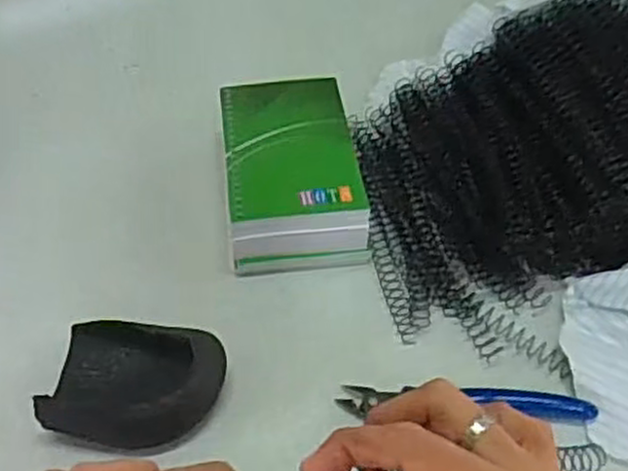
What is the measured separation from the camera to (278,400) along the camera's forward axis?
40.0cm

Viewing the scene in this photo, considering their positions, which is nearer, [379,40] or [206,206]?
[206,206]

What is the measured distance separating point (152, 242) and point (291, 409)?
0.482 feet

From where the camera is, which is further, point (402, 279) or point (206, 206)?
point (206, 206)

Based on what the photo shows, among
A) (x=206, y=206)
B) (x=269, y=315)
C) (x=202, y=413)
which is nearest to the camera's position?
(x=202, y=413)

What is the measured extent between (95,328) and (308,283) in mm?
125

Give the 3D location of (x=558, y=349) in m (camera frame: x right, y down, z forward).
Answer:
(0.129, 0.060, 0.405)

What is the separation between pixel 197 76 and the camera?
579 mm

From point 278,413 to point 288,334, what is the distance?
51 millimetres

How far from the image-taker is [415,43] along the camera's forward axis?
596 millimetres

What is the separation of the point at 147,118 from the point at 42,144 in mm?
75

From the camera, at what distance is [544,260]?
1.394 feet

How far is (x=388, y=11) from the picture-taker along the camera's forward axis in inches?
25.04

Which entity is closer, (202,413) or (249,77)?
(202,413)

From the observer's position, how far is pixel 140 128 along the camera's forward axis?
1.772ft

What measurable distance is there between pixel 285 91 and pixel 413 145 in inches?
3.64

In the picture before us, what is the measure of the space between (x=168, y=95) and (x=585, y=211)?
0.31 m

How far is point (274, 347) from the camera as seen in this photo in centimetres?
42.4

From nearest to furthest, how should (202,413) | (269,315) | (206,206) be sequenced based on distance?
(202,413), (269,315), (206,206)

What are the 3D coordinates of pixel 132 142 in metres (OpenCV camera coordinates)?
(-0.127, -0.065, 0.531)

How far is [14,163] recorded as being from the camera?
1.691 ft

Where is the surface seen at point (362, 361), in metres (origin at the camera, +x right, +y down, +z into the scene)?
(0.026, 0.068, 0.413)

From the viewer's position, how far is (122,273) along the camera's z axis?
45.9 cm
